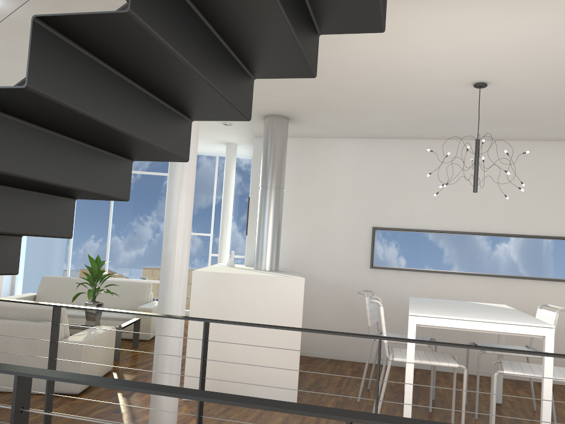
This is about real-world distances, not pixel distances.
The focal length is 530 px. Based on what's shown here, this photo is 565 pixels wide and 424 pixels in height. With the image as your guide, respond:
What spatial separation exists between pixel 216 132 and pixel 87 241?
288 centimetres

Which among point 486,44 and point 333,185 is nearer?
point 486,44

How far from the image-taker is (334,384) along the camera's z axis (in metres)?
4.16

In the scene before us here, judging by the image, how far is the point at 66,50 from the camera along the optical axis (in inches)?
53.3

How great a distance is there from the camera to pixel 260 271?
14.2 feet

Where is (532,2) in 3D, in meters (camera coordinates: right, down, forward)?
(1.13, -0.95, 2.43)

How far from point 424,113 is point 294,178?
160 centimetres

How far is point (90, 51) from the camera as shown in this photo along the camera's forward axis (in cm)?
144

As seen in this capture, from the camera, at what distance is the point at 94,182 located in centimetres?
191

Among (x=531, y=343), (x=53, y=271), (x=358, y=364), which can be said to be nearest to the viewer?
(x=531, y=343)

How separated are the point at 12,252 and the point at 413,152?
3.92 metres

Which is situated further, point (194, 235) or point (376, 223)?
point (194, 235)

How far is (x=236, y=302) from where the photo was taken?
11.5 ft

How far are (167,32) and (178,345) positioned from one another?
6.13 feet

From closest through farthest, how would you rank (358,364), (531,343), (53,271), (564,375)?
(564,375)
(531,343)
(358,364)
(53,271)

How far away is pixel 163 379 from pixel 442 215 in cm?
328

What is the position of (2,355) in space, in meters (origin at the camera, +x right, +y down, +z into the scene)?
(-1.78, 0.91, 3.35)

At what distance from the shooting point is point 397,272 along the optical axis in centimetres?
513

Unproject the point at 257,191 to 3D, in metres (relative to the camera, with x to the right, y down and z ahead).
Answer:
(-0.26, -0.21, 5.54)

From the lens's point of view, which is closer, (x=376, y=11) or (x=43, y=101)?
(x=43, y=101)

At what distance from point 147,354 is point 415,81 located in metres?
3.29

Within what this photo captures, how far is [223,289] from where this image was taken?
11.5ft

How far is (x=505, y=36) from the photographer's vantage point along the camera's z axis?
2.80 m
